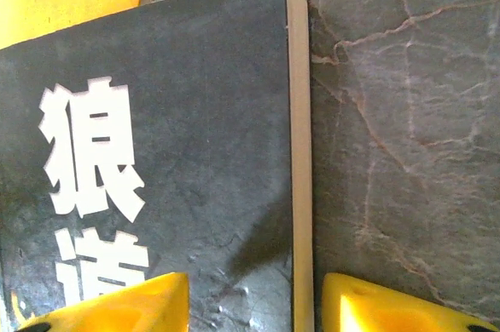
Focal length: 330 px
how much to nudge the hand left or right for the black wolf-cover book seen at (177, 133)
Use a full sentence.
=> The lateral shift required before the jaws line up with the black wolf-cover book seen at (177, 133) is 22 mm left.
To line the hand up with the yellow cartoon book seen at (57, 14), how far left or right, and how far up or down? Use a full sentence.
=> Lining the jaws up with the yellow cartoon book seen at (57, 14) requires a translation of 88 mm left and 68 mm up.
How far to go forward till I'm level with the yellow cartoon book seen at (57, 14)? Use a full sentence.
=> To be level with the yellow cartoon book seen at (57, 14), the gripper must still advance 91 mm.
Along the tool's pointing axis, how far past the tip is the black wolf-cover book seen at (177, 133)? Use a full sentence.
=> The approach depth from the fingertips to the black wolf-cover book seen at (177, 133) is about 18 mm.
